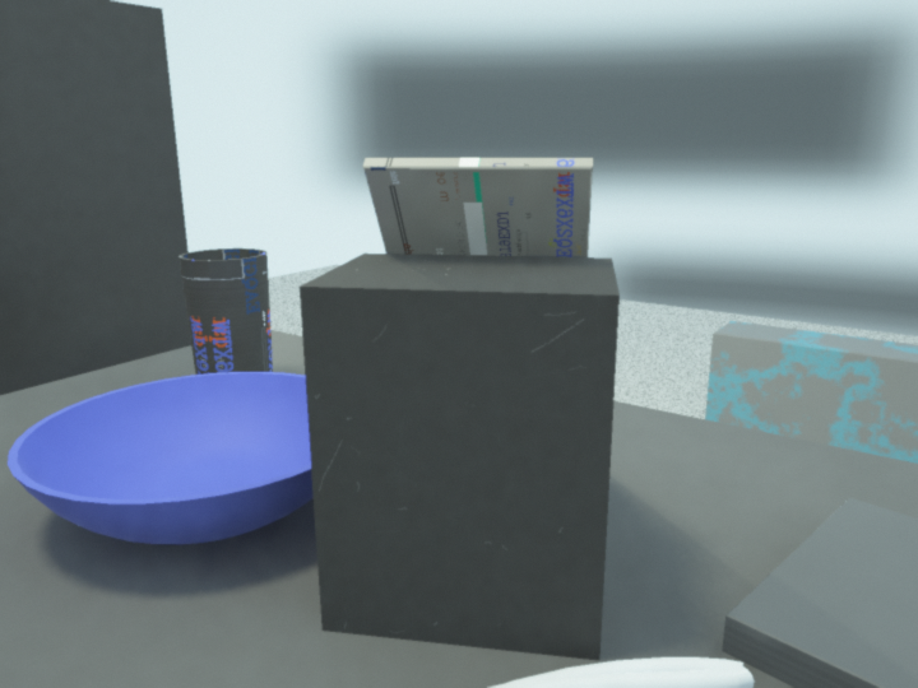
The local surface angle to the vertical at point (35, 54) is 0 degrees.
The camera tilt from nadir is 74 degrees.
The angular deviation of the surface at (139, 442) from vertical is 47 degrees.
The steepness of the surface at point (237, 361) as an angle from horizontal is 88 degrees.
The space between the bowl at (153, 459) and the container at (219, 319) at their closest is 56mm.
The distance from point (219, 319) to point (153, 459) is 104mm.
